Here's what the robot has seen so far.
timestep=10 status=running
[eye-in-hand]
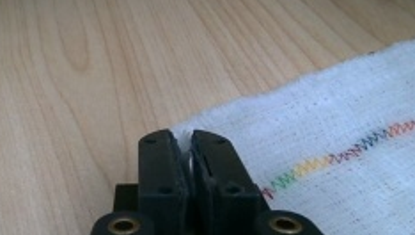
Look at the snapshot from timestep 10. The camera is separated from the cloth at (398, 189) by 13 cm.
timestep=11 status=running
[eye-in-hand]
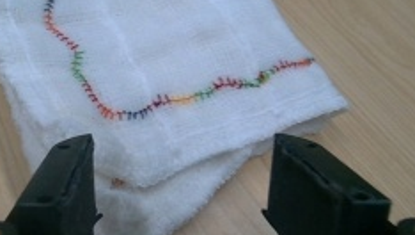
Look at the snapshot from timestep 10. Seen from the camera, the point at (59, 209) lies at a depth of 10 cm.
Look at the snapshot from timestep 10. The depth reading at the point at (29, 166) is 11 cm.
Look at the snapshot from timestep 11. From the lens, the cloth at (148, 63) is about 16 cm away.
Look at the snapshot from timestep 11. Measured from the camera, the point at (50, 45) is 15 cm away.
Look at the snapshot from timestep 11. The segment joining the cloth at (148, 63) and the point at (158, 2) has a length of 3 cm.
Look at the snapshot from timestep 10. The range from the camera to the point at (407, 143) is 14 cm.
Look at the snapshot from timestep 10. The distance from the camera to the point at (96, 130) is 12 cm.
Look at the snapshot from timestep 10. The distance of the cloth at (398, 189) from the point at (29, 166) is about 11 cm.
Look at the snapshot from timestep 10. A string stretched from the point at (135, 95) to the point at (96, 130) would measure 2 cm.
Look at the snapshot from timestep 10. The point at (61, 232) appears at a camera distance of 10 cm.
